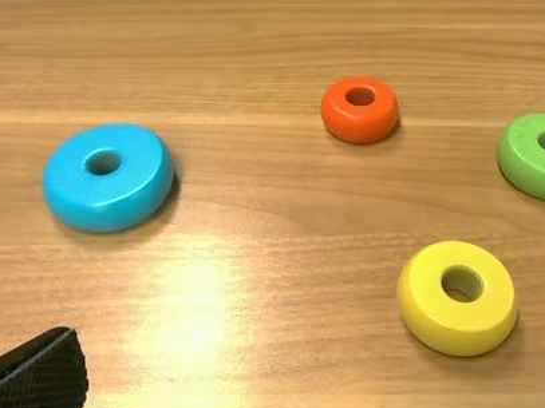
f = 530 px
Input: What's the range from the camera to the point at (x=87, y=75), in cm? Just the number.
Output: 34.2
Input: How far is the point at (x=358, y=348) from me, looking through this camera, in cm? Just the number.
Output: 21.2
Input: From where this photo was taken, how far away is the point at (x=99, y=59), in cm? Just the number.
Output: 35.4
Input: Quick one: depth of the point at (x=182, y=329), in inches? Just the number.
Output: 8.8
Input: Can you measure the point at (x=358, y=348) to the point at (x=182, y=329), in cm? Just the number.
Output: 7.2
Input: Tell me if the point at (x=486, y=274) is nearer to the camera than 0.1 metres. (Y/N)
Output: N
